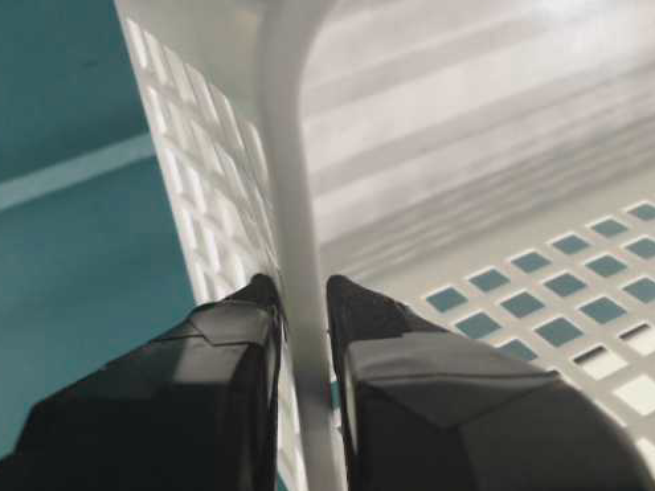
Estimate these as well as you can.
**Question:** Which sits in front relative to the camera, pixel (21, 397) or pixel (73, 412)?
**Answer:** pixel (73, 412)

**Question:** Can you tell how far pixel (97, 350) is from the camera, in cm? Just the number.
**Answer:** 48.2

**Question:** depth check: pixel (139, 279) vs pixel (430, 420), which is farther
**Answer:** pixel (139, 279)

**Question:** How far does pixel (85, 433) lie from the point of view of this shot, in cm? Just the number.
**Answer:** 8.0

